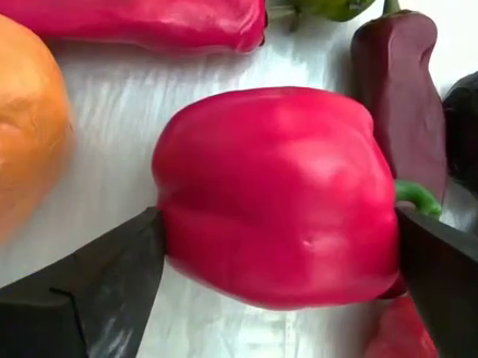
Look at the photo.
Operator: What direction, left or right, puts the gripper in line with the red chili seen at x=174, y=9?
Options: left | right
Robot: left
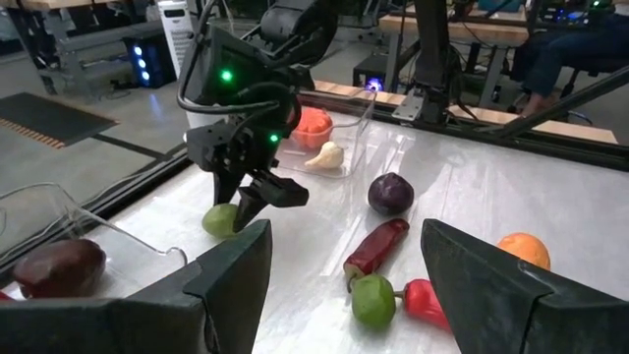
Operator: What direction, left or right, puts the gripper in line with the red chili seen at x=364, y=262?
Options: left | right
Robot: right
